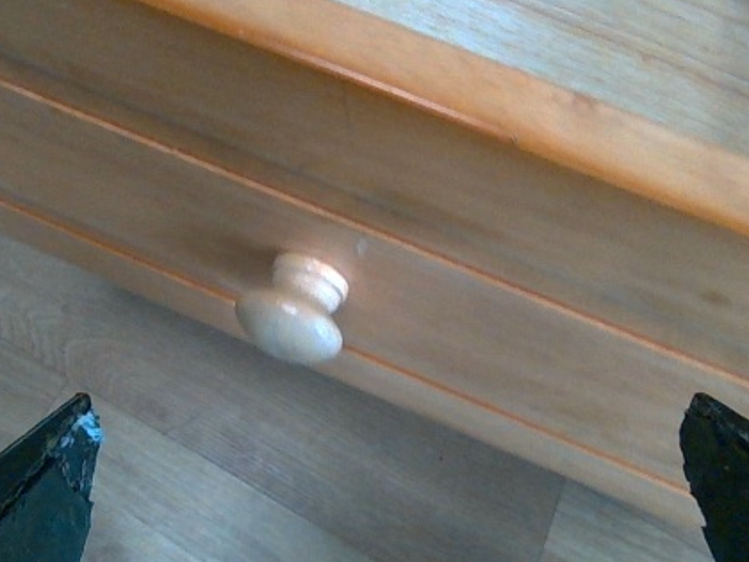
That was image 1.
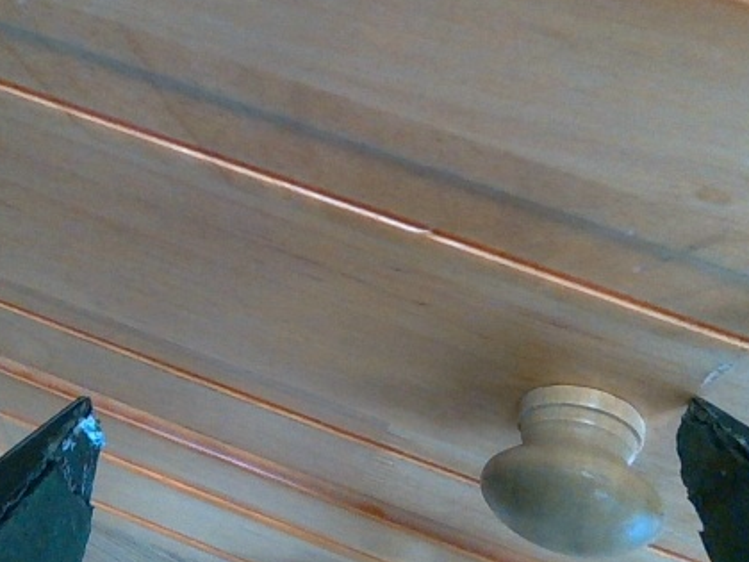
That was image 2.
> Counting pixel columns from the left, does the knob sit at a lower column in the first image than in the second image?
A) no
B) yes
B
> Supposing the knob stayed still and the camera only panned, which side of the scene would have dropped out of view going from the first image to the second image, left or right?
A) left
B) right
B
